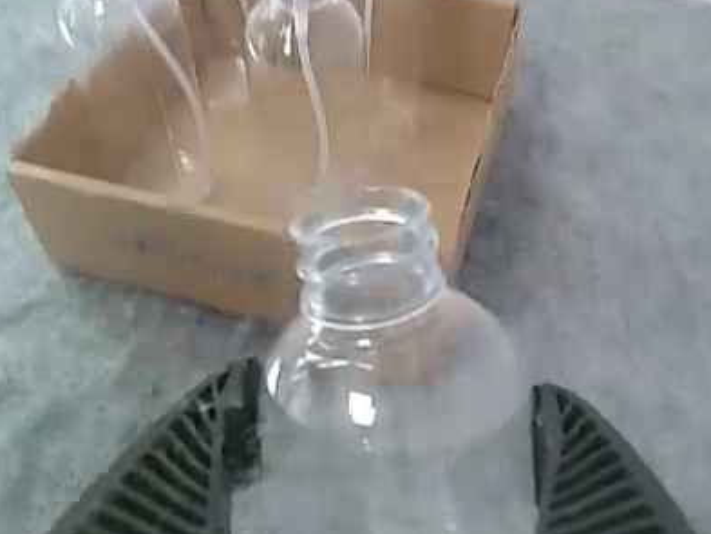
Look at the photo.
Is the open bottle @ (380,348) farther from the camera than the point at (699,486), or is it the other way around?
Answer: The point at (699,486).
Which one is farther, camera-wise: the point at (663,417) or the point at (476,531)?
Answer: The point at (663,417).
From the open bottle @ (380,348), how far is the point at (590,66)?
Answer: ~299 mm.
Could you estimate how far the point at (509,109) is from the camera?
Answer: ~363 mm.
